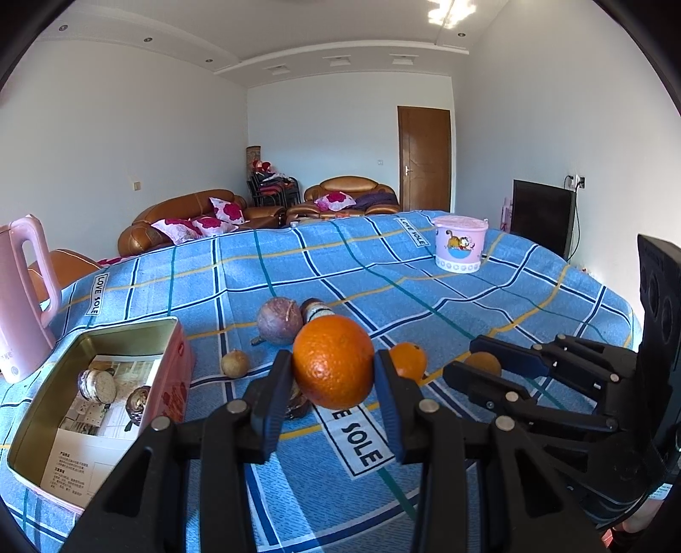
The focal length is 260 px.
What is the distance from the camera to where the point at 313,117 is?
3.627 metres

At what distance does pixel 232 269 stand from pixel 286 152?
4.294 meters

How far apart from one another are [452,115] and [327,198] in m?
2.644

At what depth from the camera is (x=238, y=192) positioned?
384.2 centimetres

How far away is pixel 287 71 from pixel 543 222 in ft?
13.638

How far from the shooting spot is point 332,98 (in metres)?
3.447

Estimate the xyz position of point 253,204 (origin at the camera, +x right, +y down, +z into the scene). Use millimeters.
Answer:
(-1281, -1396, 3900)

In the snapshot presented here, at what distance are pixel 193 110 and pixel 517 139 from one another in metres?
3.913

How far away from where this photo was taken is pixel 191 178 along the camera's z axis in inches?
108.74

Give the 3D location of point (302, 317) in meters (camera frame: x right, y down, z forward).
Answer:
(-0.031, 0.026, 0.262)

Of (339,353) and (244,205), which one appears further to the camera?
(244,205)

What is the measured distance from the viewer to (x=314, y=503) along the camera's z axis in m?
0.110

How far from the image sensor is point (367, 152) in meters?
3.775

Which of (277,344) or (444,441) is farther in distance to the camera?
(277,344)

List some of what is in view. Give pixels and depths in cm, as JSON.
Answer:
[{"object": "open tin", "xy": [128, 330], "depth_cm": 21.1}, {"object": "blue cloth", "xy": [324, 264], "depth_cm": 42.9}]

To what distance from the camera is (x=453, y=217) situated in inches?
17.02

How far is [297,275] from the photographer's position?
39.3 centimetres

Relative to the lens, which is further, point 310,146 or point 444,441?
point 310,146
